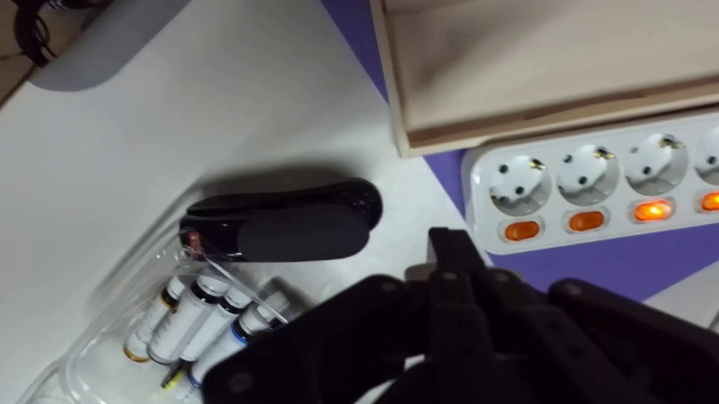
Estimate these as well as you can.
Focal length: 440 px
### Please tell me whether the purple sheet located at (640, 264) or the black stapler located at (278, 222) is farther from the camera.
The purple sheet

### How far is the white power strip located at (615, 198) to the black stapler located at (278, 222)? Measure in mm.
214 millimetres

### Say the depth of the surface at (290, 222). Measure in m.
0.272 metres

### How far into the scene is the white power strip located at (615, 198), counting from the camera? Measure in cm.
27.8 centimetres

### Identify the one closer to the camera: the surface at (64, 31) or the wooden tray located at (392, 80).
The wooden tray located at (392, 80)

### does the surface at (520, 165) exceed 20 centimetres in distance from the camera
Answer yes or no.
Yes

